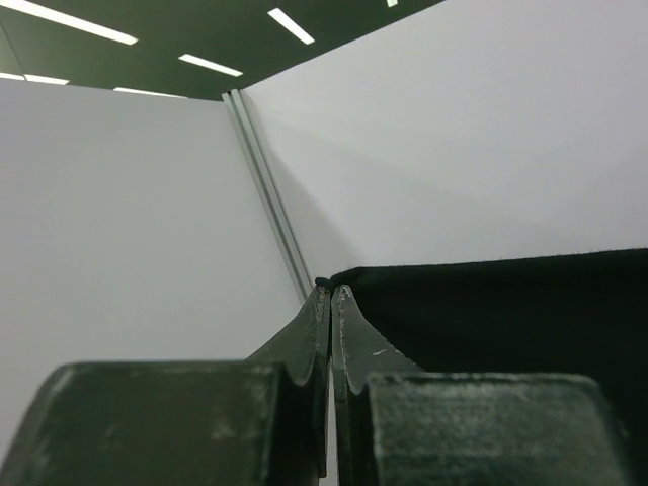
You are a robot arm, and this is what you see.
How far away does the spot at pixel <583, 179> sit from the point where this was shot in centimeters? Return JSON. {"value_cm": 58.5}
farther from camera: the spot at pixel <541, 27> or the spot at pixel <16, 105>? Return JSON. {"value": "spot at pixel <541, 27>"}
Could you figure out which of the spot at pixel <521, 240> and the spot at pixel <249, 150> is farther away? Return JSON. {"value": "spot at pixel <249, 150>"}
I'd like to know which is nearer the camera: the spot at pixel <354, 127> or the spot at pixel <580, 81>. Return JSON. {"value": "spot at pixel <580, 81>"}
